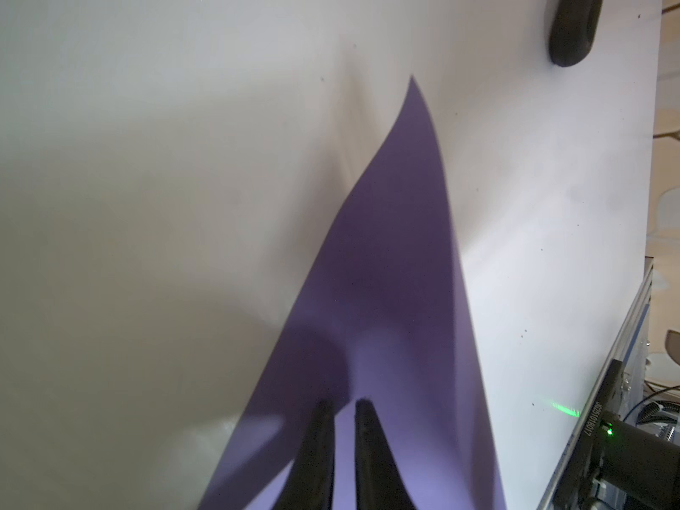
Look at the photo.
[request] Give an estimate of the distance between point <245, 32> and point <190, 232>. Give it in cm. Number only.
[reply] 5
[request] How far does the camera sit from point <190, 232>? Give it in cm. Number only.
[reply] 7
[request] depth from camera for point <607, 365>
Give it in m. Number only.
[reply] 0.35
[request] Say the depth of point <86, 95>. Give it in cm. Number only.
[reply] 5
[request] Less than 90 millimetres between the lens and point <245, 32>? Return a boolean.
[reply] True
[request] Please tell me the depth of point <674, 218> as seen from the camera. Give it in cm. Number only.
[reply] 42
